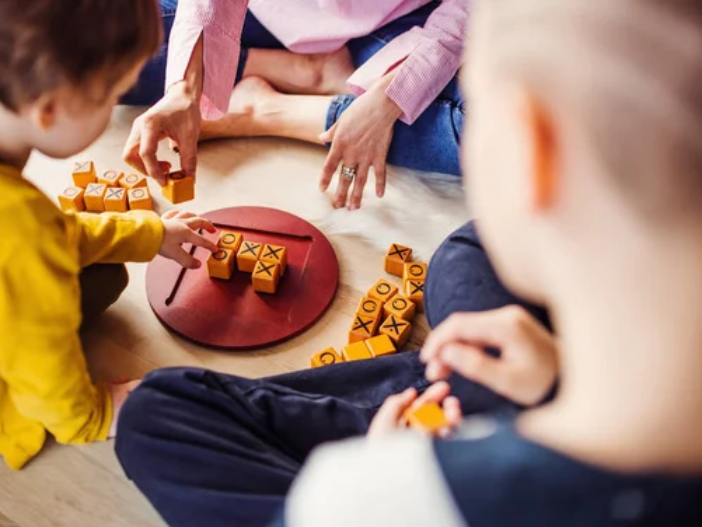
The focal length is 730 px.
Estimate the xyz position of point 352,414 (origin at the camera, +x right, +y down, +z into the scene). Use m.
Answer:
(0.00, 0.18, 0.86)

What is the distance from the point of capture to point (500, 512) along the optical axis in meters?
0.43

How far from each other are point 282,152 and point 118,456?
720 mm

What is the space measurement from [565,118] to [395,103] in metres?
0.85

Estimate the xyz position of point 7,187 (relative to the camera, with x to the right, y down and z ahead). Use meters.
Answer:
(-0.34, -0.08, 0.72)

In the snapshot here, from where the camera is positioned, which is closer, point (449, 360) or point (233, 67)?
point (449, 360)

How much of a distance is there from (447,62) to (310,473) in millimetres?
879

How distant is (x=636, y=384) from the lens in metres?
0.39

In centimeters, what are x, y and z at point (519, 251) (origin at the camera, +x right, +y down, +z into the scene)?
(10, -1, 43)

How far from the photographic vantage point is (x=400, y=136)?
4.31ft

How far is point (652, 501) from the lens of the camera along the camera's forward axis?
41 centimetres

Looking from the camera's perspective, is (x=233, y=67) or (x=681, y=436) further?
(x=233, y=67)

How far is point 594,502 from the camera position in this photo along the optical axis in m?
0.41

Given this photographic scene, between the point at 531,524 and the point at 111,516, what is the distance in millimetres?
646

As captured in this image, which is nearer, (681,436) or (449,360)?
(681,436)

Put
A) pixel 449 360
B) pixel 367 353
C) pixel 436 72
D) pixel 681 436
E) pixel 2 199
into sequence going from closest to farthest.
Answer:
pixel 681 436 < pixel 449 360 < pixel 2 199 < pixel 367 353 < pixel 436 72

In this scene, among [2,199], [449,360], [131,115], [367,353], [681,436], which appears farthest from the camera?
[131,115]

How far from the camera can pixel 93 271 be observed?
101 centimetres

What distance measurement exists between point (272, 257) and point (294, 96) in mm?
427

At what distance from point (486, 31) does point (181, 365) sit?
2.49ft

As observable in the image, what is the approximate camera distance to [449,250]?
998 mm

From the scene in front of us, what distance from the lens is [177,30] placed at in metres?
1.23

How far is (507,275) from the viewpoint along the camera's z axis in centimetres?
46
